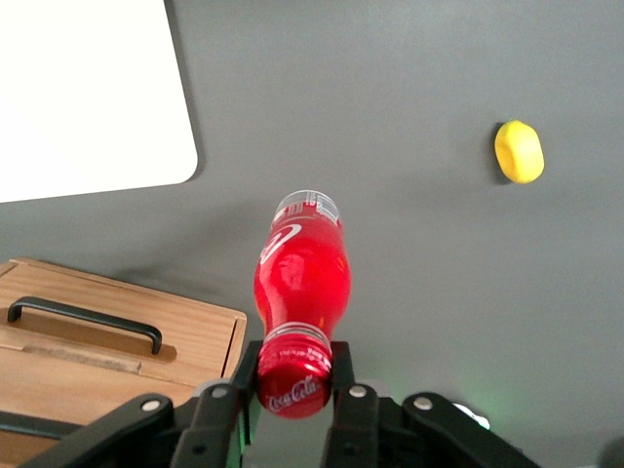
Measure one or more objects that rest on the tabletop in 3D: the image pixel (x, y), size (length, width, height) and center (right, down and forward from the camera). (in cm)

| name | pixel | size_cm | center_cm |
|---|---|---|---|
| yellow object | [519, 153] | [7.6, 4.3, 5.2] | [26.4, -11.0, 48.5] |

